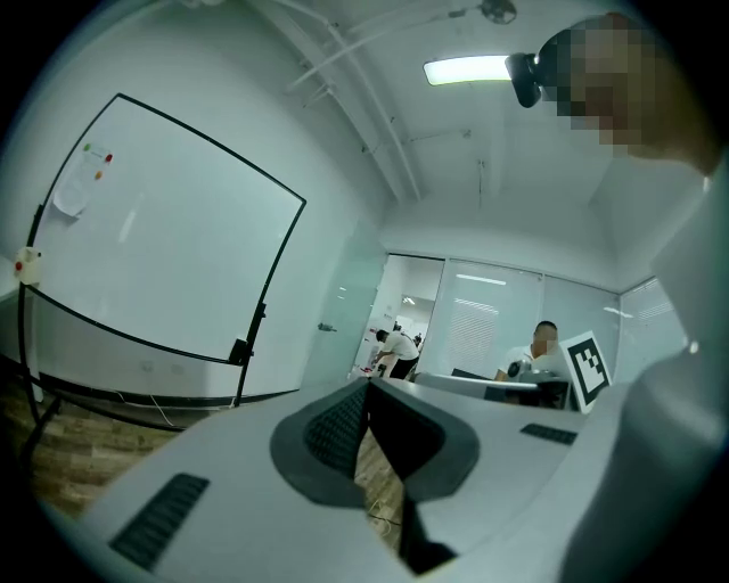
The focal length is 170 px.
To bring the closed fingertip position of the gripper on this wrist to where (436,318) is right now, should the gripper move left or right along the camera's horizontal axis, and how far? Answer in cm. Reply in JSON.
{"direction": "right", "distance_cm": 91.0}

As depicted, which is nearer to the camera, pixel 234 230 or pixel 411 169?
pixel 234 230

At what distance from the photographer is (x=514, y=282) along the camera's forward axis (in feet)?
5.900

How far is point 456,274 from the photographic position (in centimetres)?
213.9

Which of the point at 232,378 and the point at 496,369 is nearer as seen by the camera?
the point at 232,378

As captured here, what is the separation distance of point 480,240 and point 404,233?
114.2 centimetres

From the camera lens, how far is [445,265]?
2.224 meters

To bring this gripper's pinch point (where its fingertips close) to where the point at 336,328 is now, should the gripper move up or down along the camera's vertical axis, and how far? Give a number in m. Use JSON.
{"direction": "down", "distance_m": 0.409}

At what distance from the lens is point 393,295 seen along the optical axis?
10.724 feet

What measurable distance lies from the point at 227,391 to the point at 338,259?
1926 millimetres

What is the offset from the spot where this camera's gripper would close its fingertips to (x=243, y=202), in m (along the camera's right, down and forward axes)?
(-0.549, -0.450, 0.508)

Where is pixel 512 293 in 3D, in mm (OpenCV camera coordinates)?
(1850, 24, 1781)

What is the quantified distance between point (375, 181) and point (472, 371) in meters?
3.074

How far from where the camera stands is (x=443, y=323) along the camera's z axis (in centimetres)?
204.2

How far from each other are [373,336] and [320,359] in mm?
1265

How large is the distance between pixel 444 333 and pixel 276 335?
6.382 ft

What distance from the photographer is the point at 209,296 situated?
576 mm

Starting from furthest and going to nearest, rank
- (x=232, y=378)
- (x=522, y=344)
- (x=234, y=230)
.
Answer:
(x=522, y=344)
(x=232, y=378)
(x=234, y=230)

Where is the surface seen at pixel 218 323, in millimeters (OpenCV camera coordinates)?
(-642, 143, 610)

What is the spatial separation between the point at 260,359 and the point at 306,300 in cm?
79.6

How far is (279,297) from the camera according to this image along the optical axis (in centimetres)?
159.0

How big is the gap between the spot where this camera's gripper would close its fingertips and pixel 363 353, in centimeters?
296.2

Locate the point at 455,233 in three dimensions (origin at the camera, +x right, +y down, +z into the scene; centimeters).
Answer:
(133.1, -85.2, 230.8)

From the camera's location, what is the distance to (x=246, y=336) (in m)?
0.704

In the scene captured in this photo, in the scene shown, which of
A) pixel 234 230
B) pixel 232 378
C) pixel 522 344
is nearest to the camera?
pixel 234 230

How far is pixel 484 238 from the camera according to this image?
2.111 metres

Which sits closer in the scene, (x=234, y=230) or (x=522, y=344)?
(x=234, y=230)
